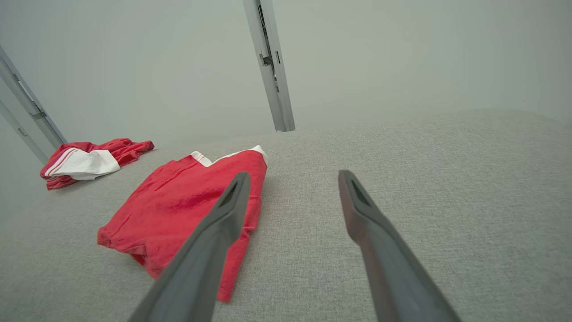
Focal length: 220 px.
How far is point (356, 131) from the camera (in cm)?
40.9
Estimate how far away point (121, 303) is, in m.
0.20
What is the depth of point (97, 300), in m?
0.21
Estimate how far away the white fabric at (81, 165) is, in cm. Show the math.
Real span ≈ 6.1 cm
Endpoints: (81, 180), (83, 151)
Span in the image = √((83 - 81)² + (180 - 151)²) = 29 px
Distance from the camera = focal length × real span / span in the image = 220 × 6.1 / 29 = 46.3 cm
